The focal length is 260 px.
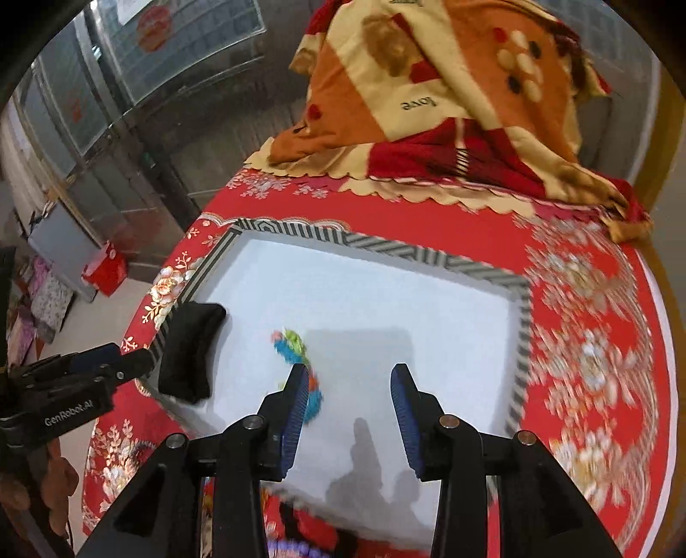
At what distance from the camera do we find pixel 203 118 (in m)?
0.595

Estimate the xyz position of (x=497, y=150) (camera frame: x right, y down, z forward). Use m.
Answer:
(0.236, -0.238, 0.309)

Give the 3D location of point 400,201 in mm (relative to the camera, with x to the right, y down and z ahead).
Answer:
(71, -133, 319)

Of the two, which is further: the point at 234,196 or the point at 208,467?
the point at 234,196

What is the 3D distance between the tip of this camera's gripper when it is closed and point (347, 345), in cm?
9.6

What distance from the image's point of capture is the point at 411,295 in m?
0.241

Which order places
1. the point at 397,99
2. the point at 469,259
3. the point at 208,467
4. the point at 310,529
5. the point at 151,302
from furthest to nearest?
1. the point at 397,99
2. the point at 151,302
3. the point at 469,259
4. the point at 310,529
5. the point at 208,467

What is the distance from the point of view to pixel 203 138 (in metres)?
0.670

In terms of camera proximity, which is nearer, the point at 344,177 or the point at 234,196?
the point at 344,177

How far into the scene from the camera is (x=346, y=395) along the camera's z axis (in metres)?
0.203

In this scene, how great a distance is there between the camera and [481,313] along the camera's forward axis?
219 millimetres

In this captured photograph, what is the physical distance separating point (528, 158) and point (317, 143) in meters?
0.345

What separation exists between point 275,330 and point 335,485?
14.8 centimetres

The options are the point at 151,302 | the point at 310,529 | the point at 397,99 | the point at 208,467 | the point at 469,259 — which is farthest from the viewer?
the point at 397,99

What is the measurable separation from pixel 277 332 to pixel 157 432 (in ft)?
0.593

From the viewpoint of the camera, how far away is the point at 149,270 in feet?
5.350

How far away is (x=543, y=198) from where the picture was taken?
0.284 metres

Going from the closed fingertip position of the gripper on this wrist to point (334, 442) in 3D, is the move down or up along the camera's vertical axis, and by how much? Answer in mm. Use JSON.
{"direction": "down", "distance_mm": 70}

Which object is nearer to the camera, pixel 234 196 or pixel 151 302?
pixel 151 302

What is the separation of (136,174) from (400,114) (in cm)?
108.2

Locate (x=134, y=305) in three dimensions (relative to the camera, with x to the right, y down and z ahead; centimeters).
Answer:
(-156.7, 0.6, 149.9)

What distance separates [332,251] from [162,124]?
0.941 m

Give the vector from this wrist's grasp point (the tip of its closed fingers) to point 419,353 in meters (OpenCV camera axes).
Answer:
(0.060, 0.004, 0.082)

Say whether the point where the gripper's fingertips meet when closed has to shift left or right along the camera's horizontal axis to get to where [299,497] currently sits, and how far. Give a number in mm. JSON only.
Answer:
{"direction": "left", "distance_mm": 35}

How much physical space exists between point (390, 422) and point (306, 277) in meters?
0.164

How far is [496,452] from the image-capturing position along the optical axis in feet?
0.211

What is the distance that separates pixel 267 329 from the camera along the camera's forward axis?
0.809 ft
